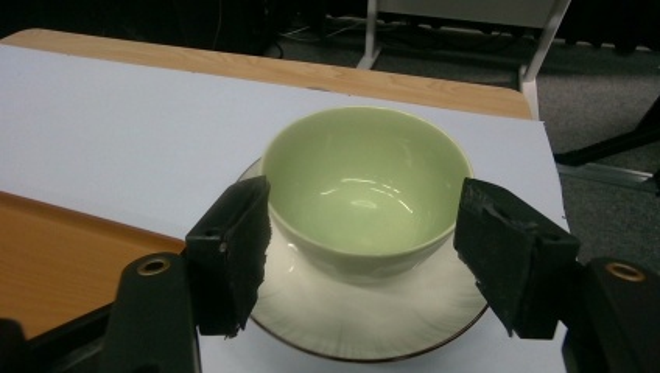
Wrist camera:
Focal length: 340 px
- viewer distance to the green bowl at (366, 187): 25.5 cm.
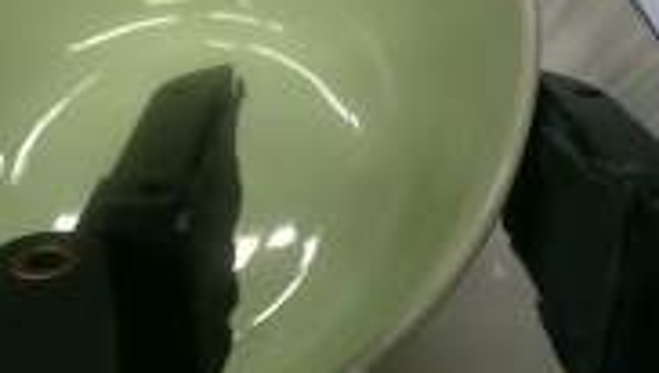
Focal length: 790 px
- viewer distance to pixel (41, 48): 15.5 cm.
